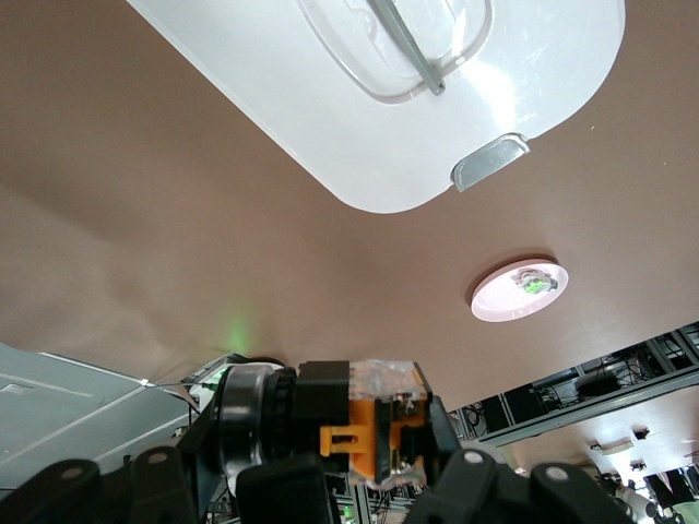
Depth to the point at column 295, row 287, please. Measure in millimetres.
684
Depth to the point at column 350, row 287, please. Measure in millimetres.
707
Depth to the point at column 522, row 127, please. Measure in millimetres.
317
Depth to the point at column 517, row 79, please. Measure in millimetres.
287
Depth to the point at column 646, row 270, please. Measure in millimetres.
811
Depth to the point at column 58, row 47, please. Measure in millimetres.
366
